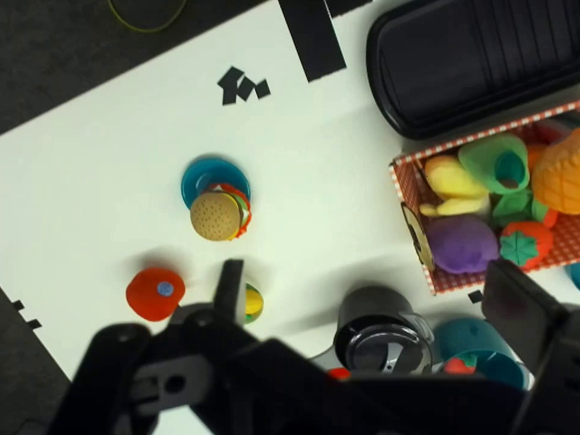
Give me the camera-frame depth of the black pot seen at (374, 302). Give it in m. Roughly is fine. ~0.61 m
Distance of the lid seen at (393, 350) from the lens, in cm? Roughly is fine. ~58 cm
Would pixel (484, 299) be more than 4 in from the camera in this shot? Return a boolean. true
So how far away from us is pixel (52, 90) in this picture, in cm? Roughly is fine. ~157 cm
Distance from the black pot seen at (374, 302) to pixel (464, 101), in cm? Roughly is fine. ~28 cm
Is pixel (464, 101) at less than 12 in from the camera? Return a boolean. false
